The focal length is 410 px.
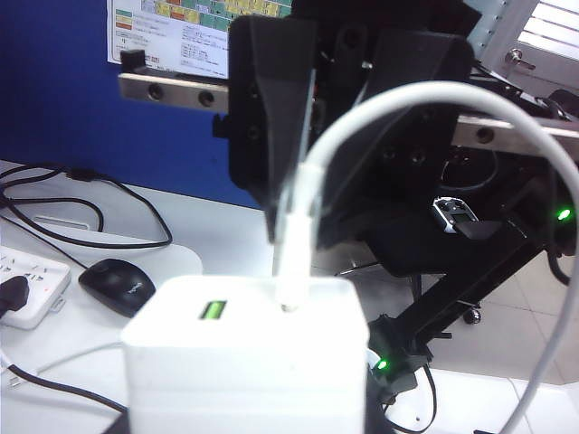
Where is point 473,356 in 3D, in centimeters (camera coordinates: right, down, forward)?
(68.9, 54.1, 161.2)

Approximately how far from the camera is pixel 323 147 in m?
0.089

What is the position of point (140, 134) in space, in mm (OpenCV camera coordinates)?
(-274, -147, 723)

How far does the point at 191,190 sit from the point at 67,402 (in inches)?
17.39

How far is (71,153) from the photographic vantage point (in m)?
0.746

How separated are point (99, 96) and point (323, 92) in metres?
0.642

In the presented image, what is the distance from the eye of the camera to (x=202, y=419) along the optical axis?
0.071 metres

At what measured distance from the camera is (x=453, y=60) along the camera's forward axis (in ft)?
0.402

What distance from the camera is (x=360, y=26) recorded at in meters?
0.133

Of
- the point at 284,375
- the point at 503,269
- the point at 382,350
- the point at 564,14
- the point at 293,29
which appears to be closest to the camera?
the point at 284,375

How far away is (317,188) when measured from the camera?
86mm

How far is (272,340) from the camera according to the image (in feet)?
0.232

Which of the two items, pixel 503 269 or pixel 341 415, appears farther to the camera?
pixel 503 269

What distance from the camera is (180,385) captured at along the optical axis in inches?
2.76

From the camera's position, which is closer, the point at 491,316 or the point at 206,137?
the point at 206,137

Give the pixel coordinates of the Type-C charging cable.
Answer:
(294, 263)

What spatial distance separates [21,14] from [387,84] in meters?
0.685
